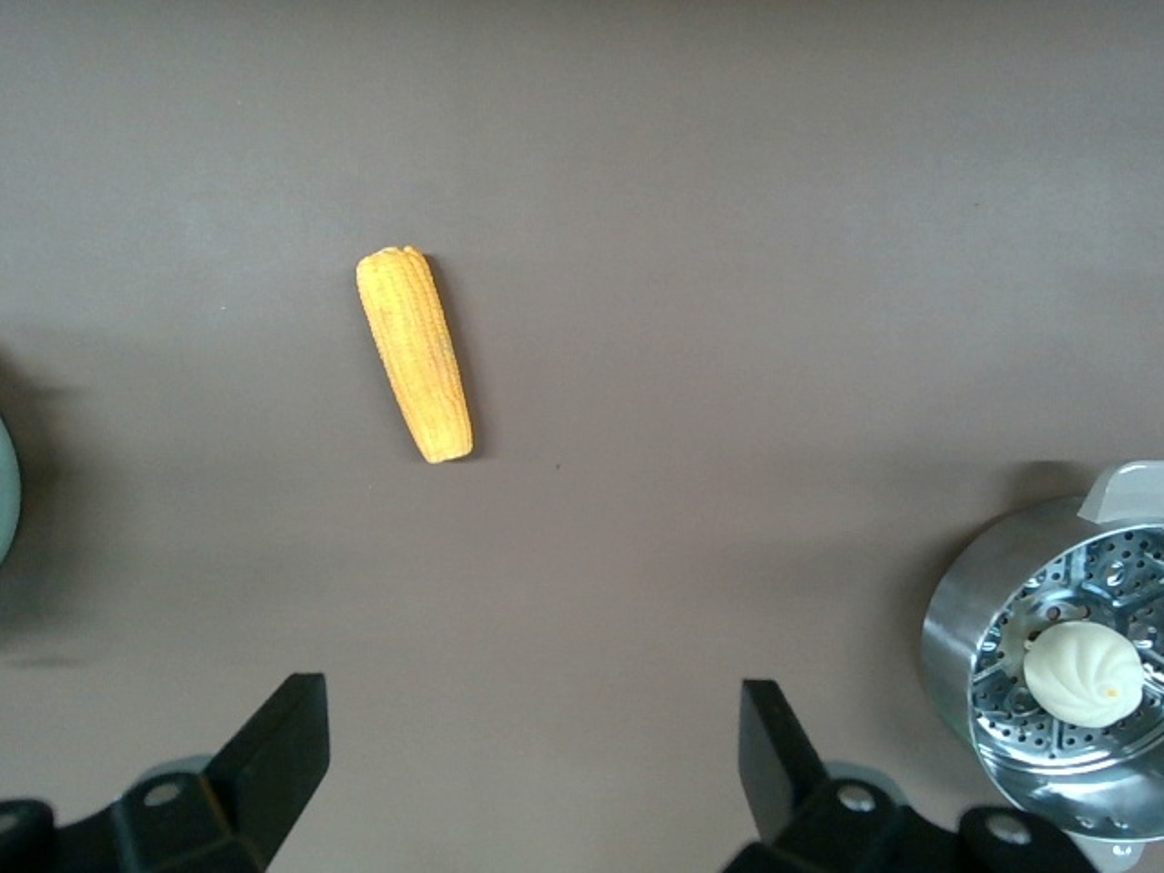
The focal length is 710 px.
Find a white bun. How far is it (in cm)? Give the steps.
Position in the image: (1084, 668)
Edges: (1083, 621), (1083, 728)
Span in the image = 728 - 621 = 107 px
Physical span ≈ 7.9 cm
Distance from the camera = focal length * physical span / span in the image = 710 * 7.9 / 107 = 52.4 cm
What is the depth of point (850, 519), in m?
0.548
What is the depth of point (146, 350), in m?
0.537
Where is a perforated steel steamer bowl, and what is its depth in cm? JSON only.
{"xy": [983, 637], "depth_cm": 47.6}
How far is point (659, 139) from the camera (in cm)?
50.1
